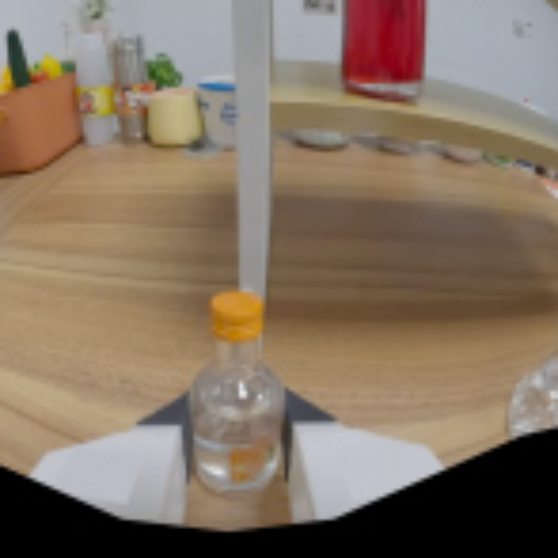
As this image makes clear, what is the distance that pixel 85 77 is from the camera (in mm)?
427

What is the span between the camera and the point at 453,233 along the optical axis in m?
0.342

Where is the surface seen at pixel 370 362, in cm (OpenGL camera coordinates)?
(6.3, -5.8, -21.6)

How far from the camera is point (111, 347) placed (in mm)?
208

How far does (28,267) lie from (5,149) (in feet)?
1.047

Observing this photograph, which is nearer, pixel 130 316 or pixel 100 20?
pixel 130 316

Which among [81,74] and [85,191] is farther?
[81,74]

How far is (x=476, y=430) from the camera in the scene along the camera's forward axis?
170 millimetres

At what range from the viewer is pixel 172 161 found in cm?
45.4

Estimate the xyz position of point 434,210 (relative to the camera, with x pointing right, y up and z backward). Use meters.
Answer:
(0.199, 0.078, -0.379)

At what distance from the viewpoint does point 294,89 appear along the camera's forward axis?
124 millimetres

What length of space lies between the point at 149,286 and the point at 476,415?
0.879 ft

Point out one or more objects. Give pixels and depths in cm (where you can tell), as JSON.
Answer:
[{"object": "wooden desk", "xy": [89, 320], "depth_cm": 22.2}, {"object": "clear glass", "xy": [552, 385]}, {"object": "small bottle", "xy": [237, 411], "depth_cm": 9.9}]

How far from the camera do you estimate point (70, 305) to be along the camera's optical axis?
0.230 m

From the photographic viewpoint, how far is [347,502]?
6.0cm

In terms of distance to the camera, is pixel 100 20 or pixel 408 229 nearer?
pixel 408 229

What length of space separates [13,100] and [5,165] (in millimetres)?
132

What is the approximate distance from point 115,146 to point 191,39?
57.66 inches
